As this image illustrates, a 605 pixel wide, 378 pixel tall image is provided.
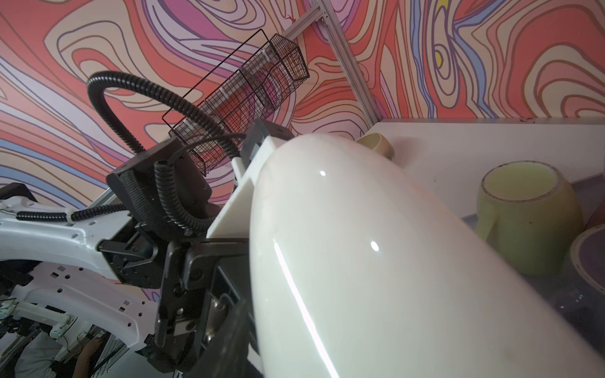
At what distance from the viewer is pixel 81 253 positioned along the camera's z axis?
0.741ft

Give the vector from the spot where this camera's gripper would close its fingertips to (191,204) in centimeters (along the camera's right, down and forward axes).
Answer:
(-8.7, -3.7, 9.5)

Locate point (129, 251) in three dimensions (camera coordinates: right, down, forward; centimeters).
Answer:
(-16.4, 6.1, 21.7)

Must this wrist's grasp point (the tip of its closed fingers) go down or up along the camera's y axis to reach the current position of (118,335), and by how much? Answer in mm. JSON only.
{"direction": "down", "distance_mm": 176}

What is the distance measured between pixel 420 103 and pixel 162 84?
2.326 feet

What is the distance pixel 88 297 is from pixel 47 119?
457mm

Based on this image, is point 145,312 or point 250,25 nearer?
point 145,312

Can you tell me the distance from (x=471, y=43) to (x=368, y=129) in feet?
1.30

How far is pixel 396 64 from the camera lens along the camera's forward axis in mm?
578

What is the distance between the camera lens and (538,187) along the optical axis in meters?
0.20

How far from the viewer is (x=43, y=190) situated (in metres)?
0.55

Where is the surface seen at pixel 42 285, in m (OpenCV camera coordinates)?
(-0.349, 0.129, 0.296)

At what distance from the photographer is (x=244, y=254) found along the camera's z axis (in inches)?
5.32

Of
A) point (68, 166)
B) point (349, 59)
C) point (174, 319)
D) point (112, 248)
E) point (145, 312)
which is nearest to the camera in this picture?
point (174, 319)

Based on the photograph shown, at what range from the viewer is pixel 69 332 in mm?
964

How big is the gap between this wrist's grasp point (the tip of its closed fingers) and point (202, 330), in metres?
0.07

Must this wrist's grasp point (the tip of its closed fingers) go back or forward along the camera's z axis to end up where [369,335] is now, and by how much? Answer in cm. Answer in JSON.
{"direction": "back", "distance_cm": 4.4}

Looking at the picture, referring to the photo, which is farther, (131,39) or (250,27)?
(250,27)

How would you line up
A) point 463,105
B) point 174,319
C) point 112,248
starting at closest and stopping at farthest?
1. point 174,319
2. point 112,248
3. point 463,105

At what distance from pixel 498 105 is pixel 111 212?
700 mm

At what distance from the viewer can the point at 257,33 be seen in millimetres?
597

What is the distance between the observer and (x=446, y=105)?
530 millimetres

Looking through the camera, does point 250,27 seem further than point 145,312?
Yes

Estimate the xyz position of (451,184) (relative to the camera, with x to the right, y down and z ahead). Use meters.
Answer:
(0.297, -0.007, 0.389)

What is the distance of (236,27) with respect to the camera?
1.918ft

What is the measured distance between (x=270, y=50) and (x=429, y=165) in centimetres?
49.5

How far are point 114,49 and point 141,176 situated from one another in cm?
56.5
